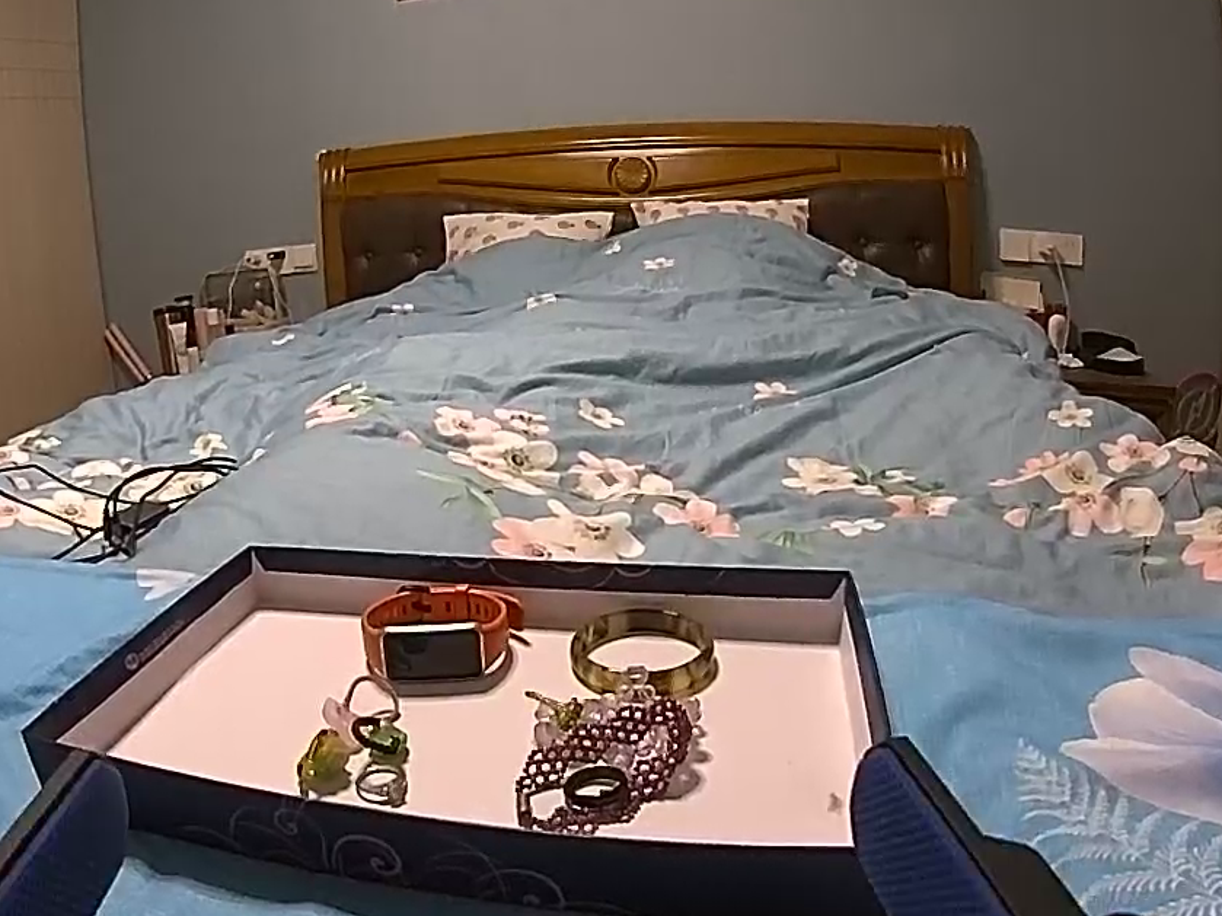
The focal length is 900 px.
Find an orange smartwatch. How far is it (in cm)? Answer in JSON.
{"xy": [424, 634], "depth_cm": 36.8}
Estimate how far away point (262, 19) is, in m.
2.392
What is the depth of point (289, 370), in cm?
155.8
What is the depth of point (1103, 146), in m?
1.833
